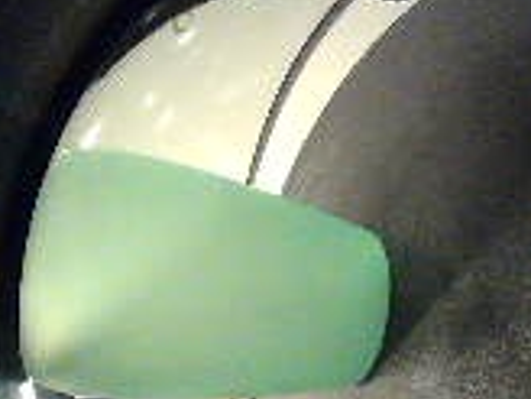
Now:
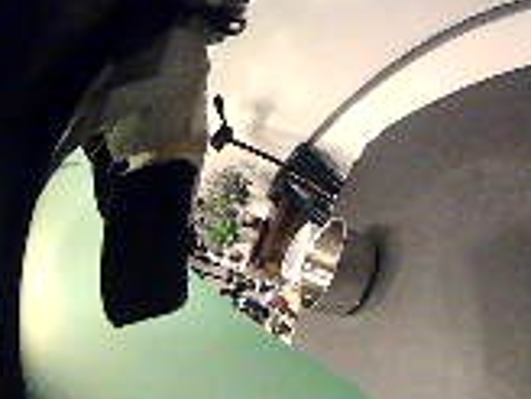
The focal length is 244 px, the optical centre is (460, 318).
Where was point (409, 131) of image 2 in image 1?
[287, 182]
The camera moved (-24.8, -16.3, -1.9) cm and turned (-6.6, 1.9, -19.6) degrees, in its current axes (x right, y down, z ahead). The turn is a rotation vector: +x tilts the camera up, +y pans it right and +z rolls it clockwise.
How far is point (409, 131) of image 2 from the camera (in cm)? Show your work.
Match in image 1: (287, 182)
Lens distortion: too large to triangulate
Depth by eye ≈ 55.8 cm
